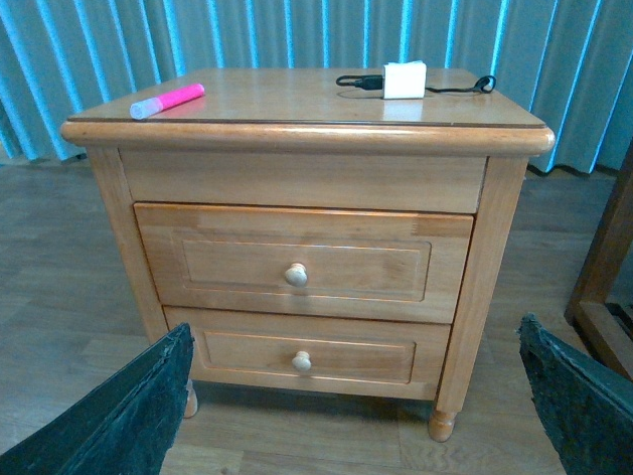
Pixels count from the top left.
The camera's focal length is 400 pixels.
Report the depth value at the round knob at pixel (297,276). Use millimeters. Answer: 453 mm
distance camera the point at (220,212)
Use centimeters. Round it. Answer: 44 cm
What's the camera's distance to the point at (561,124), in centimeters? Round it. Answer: 153 cm
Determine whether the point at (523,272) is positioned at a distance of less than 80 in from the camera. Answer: yes
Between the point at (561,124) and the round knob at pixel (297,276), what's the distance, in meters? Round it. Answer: 1.52 m
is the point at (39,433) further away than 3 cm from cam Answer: yes
